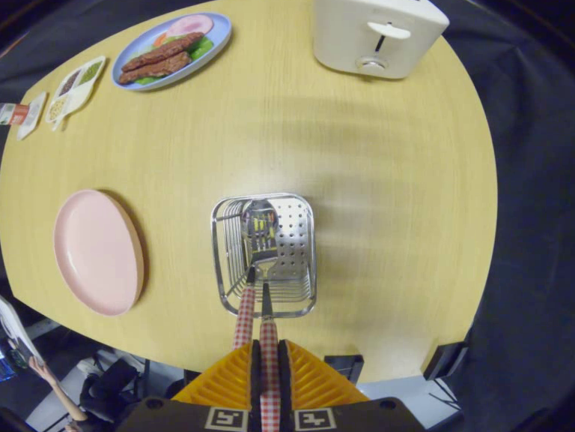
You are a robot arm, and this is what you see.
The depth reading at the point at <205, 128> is 28 cm.
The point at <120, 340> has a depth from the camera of 31 cm.
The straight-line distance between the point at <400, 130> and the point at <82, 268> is 54 cm.
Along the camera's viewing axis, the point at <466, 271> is 26 cm out.
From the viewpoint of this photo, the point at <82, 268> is 29 cm away.
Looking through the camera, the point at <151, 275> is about 30 cm away.
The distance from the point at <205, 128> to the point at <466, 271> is 42 cm.
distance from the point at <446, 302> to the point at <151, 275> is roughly 43 cm
